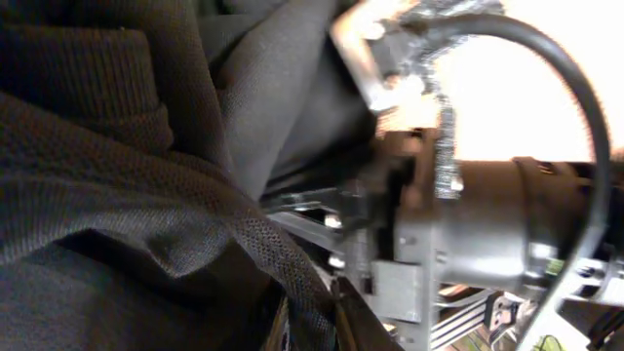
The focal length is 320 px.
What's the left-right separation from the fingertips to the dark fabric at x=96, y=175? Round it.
5 centimeters to the left
